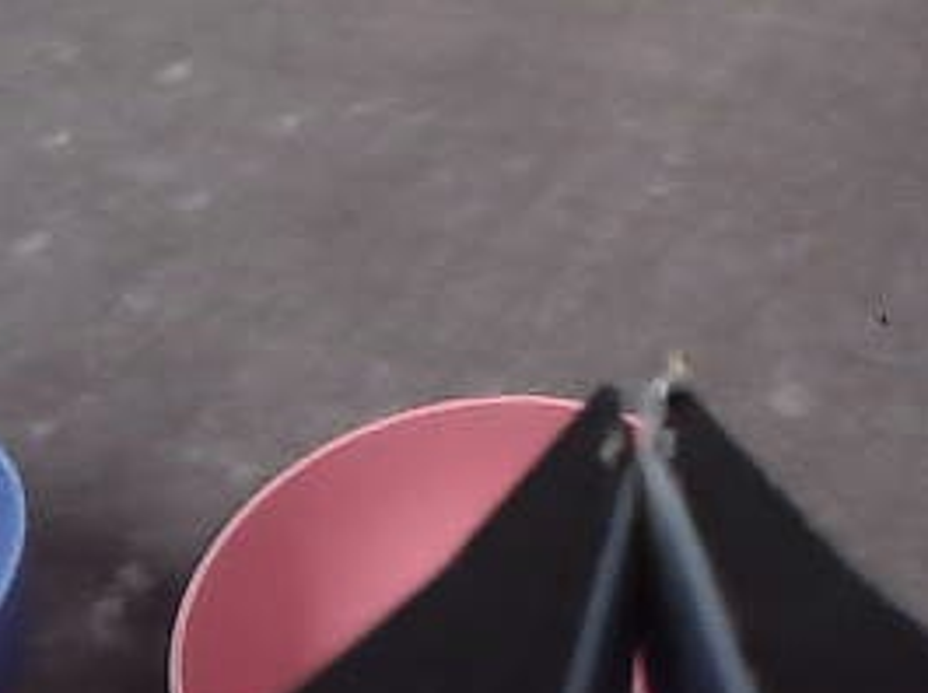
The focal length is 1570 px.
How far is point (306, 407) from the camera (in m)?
0.55
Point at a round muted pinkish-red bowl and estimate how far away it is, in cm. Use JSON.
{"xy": [351, 526], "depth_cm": 43.6}
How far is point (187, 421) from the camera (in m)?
0.55
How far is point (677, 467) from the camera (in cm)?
11.2
